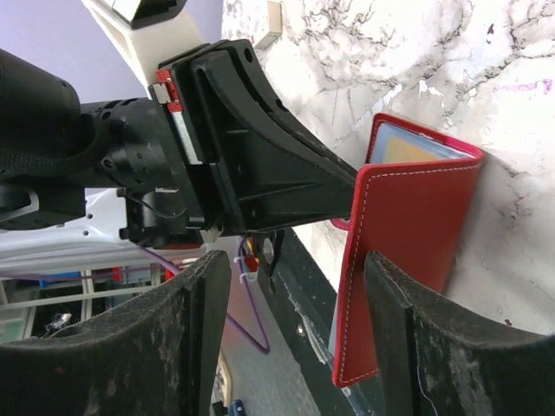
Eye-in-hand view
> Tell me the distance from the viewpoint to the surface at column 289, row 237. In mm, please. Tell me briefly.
I'd estimate 397 millimeters.
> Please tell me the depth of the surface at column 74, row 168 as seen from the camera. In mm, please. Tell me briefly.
It's 225 millimeters away.
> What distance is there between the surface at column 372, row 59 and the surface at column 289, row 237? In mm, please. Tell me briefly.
Around 207 millimeters, point to point.
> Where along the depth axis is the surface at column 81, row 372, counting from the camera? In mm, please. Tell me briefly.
Maybe 56 millimeters.
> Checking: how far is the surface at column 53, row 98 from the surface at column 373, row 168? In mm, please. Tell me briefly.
Straight line: 165 millimeters.
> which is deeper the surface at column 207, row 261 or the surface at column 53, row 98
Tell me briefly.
The surface at column 53, row 98 is deeper.
